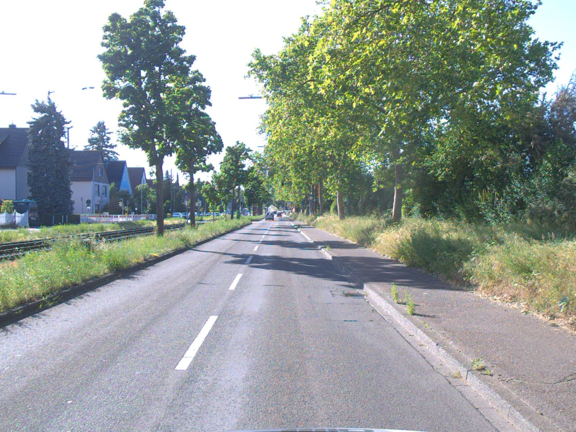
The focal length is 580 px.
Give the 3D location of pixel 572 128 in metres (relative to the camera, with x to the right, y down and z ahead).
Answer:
(11.96, -3.51, 24.26)

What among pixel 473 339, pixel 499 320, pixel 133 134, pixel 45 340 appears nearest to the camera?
pixel 473 339

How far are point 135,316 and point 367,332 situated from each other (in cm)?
345

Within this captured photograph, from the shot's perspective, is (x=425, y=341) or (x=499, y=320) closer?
(x=425, y=341)

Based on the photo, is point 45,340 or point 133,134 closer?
point 45,340

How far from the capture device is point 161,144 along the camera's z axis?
25.4 meters

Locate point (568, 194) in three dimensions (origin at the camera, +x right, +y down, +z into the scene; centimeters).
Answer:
(1003, -74, 2062)

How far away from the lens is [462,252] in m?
12.4

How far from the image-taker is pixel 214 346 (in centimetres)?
664

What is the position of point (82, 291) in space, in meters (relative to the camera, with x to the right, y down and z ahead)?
(-3.88, 1.35, 11.05)

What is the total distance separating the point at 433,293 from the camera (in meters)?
10.1

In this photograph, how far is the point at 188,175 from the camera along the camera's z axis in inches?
1424

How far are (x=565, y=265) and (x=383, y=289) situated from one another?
11.3 ft

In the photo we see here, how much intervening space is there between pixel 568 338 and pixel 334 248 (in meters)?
16.1

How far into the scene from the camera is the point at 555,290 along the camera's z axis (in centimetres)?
796

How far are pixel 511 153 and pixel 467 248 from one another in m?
14.8

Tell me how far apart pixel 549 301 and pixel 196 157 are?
1114 inches

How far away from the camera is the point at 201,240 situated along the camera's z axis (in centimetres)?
2812

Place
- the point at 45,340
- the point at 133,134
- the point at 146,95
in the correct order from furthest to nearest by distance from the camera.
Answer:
the point at 146,95 > the point at 133,134 > the point at 45,340

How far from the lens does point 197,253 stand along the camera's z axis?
21177mm

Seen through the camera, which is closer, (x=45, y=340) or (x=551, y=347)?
(x=551, y=347)

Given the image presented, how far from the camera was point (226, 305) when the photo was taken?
976 cm

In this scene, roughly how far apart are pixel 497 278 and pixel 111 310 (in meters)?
6.48
